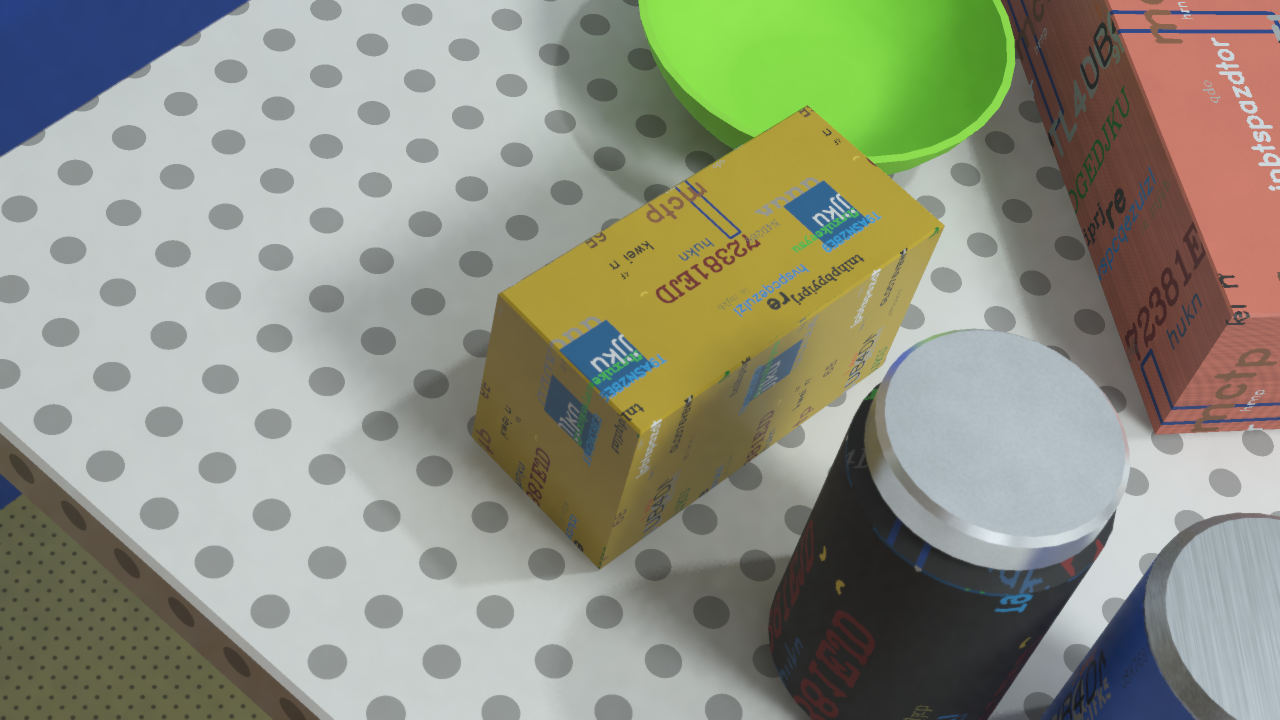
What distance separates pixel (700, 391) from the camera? approx. 57.7 cm
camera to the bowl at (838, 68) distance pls approx. 76.4 cm
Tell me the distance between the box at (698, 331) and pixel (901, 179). approx. 18.0 cm
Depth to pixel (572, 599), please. approx. 61.7 cm
